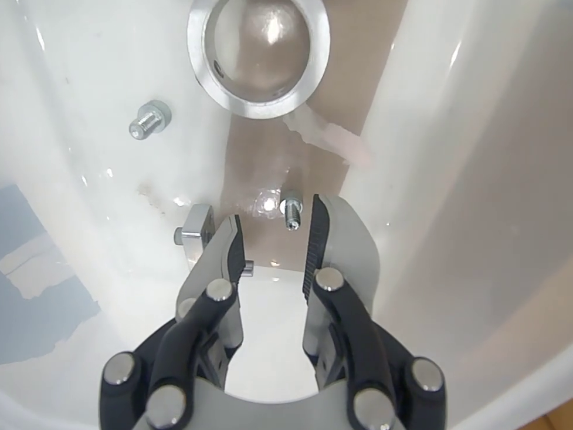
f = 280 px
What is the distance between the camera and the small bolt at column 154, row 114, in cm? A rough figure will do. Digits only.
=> 12
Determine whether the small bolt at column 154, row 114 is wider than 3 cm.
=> no
